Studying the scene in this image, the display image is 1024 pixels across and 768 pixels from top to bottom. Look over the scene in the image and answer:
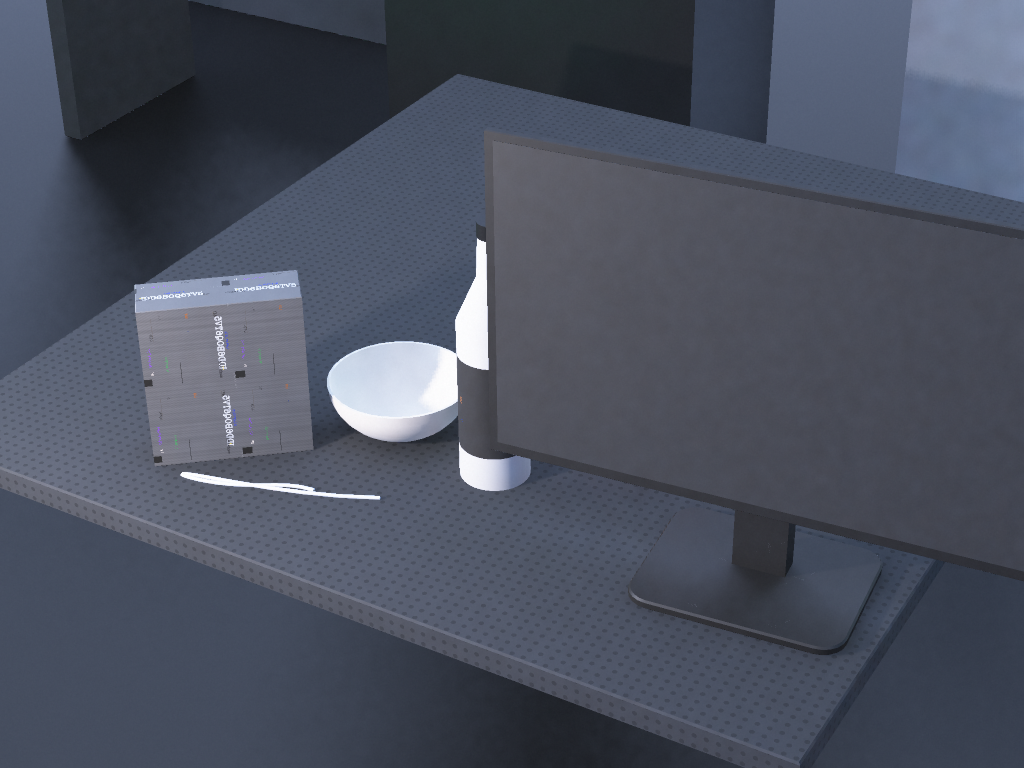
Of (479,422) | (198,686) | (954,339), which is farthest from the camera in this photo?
(198,686)

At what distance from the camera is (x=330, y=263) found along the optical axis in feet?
8.302

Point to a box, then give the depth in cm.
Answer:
[224, 367], 209.8 cm

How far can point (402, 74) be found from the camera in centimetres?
364.1

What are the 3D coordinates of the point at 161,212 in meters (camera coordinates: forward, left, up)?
(4.163, 0.732, 0.358)

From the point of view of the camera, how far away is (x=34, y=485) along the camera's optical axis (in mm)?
2132

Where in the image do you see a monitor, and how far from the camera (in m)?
(759, 374), 1.839 m

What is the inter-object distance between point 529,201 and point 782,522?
0.396m

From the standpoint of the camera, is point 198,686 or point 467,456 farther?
point 198,686

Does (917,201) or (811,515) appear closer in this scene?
(811,515)

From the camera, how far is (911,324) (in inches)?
68.74

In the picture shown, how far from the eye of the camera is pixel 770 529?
193.5cm

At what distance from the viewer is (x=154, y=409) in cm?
211.0

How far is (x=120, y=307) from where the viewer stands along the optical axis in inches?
96.10

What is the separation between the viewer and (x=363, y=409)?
2.226 meters

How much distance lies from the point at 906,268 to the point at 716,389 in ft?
0.768

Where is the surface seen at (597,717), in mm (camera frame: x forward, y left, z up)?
(2825, -121, -473)

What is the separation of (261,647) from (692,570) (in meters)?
1.157
